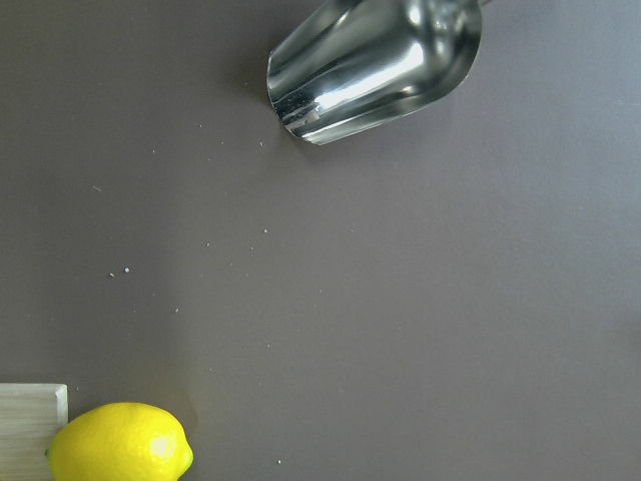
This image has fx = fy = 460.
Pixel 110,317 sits 33.6 centimeters from the camera.
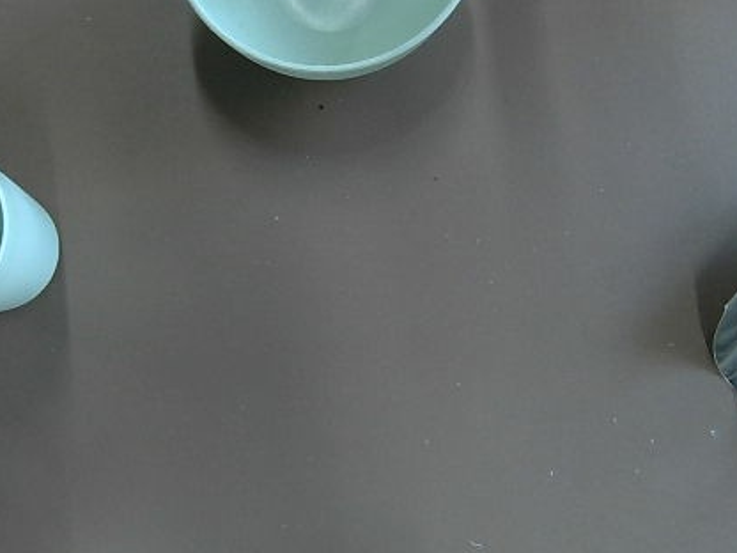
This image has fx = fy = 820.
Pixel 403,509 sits 37.7 centimeters from the camera.
